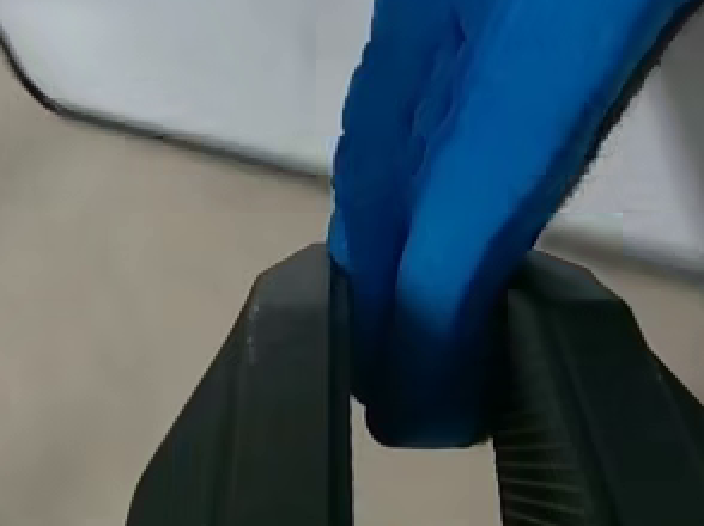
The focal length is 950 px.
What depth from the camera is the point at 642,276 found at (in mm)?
154

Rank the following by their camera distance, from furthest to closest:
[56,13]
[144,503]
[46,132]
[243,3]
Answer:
1. [46,132]
2. [56,13]
3. [243,3]
4. [144,503]

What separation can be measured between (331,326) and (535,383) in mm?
17

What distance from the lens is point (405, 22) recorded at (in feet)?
0.28

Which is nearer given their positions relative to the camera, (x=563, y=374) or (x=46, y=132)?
(x=563, y=374)

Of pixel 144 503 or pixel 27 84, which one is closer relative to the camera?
pixel 144 503

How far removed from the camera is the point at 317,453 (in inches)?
2.59

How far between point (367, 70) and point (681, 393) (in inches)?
1.53

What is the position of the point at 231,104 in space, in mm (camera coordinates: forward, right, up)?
(188, -24, 32)

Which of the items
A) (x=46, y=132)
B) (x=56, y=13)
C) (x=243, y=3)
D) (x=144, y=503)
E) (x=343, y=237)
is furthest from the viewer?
(x=46, y=132)

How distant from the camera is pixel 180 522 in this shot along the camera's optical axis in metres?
0.06

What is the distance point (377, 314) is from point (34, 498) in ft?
0.44

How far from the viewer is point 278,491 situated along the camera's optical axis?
0.06 m

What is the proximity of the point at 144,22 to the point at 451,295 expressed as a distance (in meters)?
0.12

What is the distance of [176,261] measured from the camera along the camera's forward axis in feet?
0.65

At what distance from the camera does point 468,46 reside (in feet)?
0.28

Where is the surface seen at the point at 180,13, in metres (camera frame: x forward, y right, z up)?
(0.175, -0.033, 0.048)

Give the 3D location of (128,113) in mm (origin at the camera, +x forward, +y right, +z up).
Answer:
(212, -51, 34)

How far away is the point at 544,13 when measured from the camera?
3.23 inches

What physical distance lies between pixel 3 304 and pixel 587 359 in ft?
0.57

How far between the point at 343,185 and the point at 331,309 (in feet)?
0.05

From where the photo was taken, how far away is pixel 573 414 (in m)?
0.07

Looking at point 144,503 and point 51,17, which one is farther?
point 51,17
